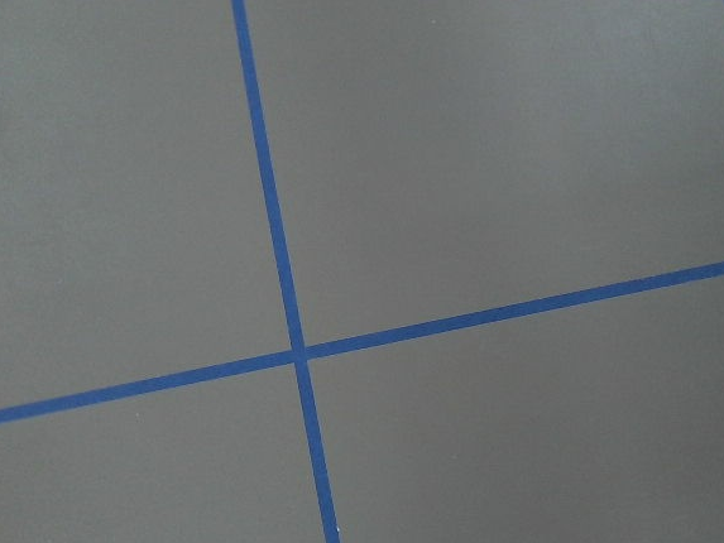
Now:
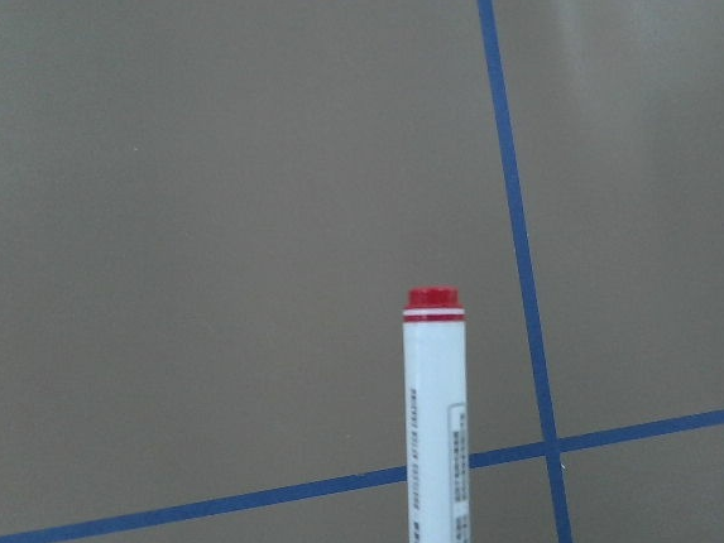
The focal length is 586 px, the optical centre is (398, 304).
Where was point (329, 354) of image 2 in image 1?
[601, 179]
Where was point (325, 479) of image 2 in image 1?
[609, 285]
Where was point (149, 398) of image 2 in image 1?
[455, 221]
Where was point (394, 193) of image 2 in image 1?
[642, 48]
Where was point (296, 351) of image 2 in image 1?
[574, 178]
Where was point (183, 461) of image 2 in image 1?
[487, 273]
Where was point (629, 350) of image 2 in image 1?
out of view
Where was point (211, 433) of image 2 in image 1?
[508, 249]
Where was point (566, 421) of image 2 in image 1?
out of view
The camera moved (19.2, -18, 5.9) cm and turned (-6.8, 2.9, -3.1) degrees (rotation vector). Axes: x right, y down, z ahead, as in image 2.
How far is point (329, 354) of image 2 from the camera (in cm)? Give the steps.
Match in image 1: (601, 179)
Lens distortion: small
Without the rotation = (601, 179) rotated by (6.8, -2.9, 3.1) degrees = (583, 118)
Parallax in x = 583 - 329 = 254 px
Pixels from centre = 583 - 398 = 185 px
Depth = (focal length × move right - pixels from centre × move ahead) / parallax = (586 × 19.2 - 185 × 5.9) / 254 = (11251.2 - 1091.5) / 254 = 10159.7 / 254 = 40.0 cm
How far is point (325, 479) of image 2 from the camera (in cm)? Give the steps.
Match in image 1: (609, 285)
Lens distortion: small
Without the rotation = (609, 285) rotated by (6.8, -2.9, 3.1) degrees = (581, 226)
Parallax in x = 581 - 325 = 256 px
Pixels from centre = 581 - 398 = 183 px
Depth = (focal length × move right - pixels from centre × move ahead) / parallax = (586 × 19.2 - 183 × 5.9) / 256 = (11251.2 - 1079.7) / 256 = 10171.5 / 256 = 39.7 cm
